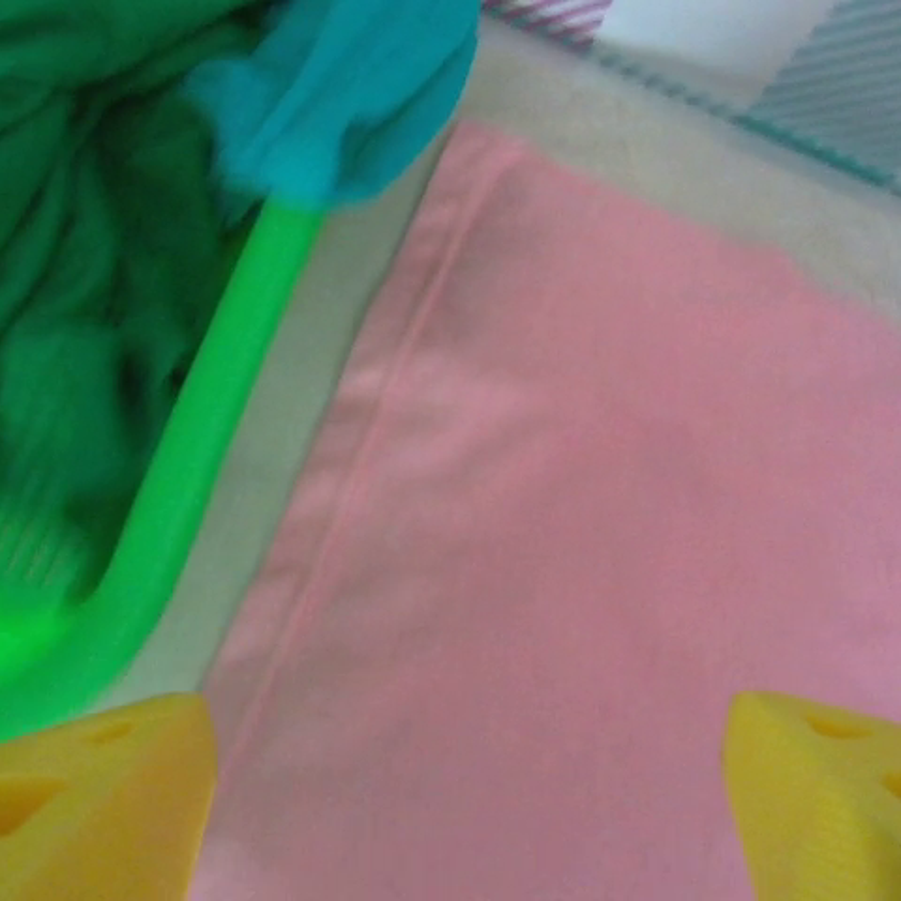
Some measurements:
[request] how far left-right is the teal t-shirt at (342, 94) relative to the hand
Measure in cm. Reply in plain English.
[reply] Lining my fingers up with the teal t-shirt at (342, 94) takes a sideways move of 3.4 cm to the left.
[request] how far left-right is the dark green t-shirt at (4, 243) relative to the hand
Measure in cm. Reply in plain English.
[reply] Lining my fingers up with the dark green t-shirt at (4, 243) takes a sideways move of 13.9 cm to the left.
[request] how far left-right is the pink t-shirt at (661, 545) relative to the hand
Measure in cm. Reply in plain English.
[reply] Lining my fingers up with the pink t-shirt at (661, 545) takes a sideways move of 8.4 cm to the right.
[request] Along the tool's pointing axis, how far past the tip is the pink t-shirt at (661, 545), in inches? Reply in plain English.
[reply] Only counting the approach direction, the pink t-shirt at (661, 545) is forward of the fingertip plane by 7.6 in.
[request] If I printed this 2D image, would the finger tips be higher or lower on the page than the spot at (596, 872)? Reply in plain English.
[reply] In the 2D image, the finger tips appear higher than the spot at (596, 872).
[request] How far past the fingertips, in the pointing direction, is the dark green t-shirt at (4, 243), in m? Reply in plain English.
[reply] The forward distance from the fingertips along the tool axis to the dark green t-shirt at (4, 243) is 0.159 m.
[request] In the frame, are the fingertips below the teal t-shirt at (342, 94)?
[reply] Yes.
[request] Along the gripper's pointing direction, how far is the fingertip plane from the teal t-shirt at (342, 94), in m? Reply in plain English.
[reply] The teal t-shirt at (342, 94) lies ahead of the gripper tips, along the gripper axis, by 0.158 m.
